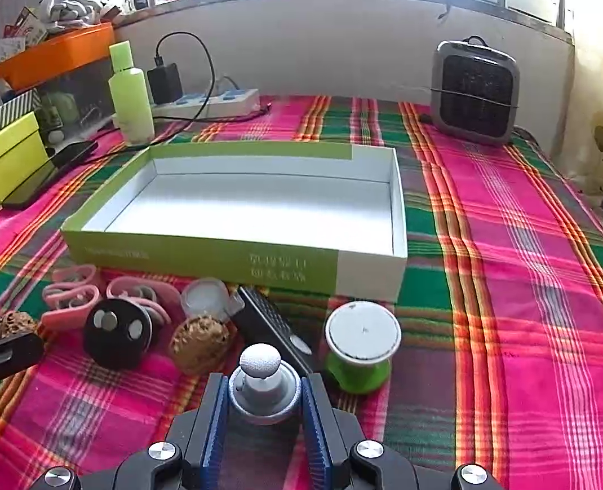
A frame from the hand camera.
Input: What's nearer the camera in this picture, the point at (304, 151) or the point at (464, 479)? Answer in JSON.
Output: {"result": "point at (464, 479)"}
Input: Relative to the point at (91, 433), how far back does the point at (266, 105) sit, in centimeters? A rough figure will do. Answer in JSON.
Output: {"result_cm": 40}
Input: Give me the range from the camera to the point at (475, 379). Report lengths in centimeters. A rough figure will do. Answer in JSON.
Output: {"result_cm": 16}
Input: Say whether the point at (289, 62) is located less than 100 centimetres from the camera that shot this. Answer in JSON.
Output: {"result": true}
